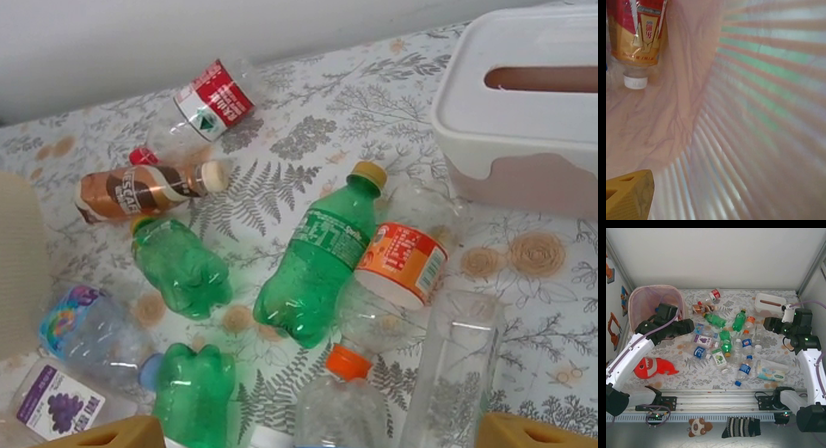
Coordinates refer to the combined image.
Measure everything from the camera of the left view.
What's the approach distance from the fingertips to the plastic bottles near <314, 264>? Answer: 25.4 cm
